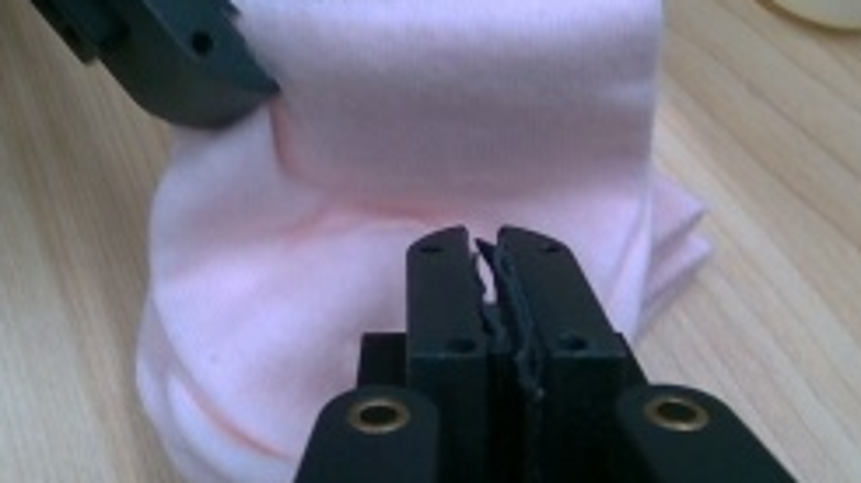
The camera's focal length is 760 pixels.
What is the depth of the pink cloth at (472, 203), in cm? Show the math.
Physical size ≈ 6.8 cm
Opposite edges: (152, 264), (654, 169)
Apparent size = √((654 - 152)² + (264 - 169)²) = 511 px
Distance = focal length × physical size / apparent size = 760 × 6.8 / 511 = 10.1 cm
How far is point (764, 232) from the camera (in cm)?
15.4
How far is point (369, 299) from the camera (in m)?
0.098
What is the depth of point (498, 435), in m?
0.071
